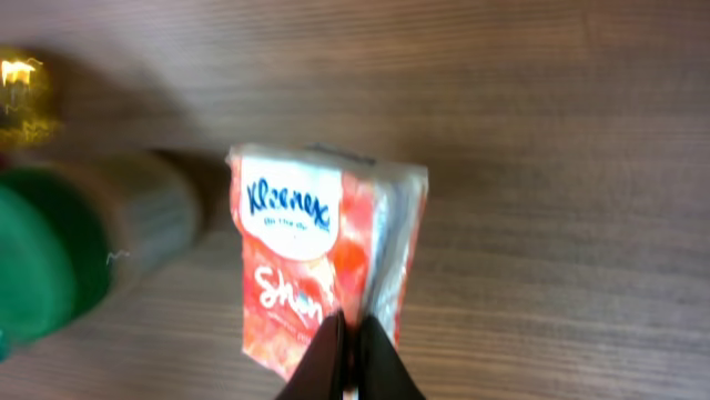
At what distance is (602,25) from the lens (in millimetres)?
139

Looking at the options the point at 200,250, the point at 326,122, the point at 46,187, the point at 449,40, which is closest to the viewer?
the point at 46,187

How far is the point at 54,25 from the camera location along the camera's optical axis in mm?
192

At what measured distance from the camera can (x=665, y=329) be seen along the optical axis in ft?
0.532

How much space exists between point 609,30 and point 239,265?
0.670ft

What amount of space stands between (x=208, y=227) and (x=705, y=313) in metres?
0.242

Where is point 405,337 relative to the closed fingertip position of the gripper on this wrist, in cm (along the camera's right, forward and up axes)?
(2.9, 9.7, -3.9)

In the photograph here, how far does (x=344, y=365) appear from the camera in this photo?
7.8 centimetres

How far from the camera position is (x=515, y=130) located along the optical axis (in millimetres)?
155

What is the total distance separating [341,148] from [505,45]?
8.3cm

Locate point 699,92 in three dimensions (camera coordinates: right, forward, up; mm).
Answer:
(134, 138, 41)

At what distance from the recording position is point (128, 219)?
0.149m

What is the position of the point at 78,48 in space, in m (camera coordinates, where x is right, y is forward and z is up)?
(-0.147, 0.192, 0.081)

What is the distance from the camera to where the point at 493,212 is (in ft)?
0.543

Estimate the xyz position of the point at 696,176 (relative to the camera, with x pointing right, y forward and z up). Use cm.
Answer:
(14.0, 14.5, 0.9)

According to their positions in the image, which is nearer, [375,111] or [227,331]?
[375,111]

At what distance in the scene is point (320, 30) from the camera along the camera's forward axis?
0.163 m

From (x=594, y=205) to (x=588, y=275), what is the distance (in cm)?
3.3

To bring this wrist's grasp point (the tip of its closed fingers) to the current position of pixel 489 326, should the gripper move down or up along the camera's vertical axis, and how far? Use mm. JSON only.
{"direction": "down", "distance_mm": 29}

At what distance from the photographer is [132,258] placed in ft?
0.503

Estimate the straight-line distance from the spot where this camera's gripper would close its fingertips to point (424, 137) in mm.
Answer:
99

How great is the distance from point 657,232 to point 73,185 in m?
0.237

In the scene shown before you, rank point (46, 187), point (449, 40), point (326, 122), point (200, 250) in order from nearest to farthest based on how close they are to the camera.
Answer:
point (46, 187)
point (449, 40)
point (326, 122)
point (200, 250)

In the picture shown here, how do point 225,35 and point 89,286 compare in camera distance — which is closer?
point 89,286

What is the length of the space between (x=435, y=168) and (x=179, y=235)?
13.2 centimetres

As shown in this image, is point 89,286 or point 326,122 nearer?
point 89,286

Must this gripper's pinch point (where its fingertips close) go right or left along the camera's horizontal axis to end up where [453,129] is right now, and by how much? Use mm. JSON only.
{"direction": "right", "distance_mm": 46}
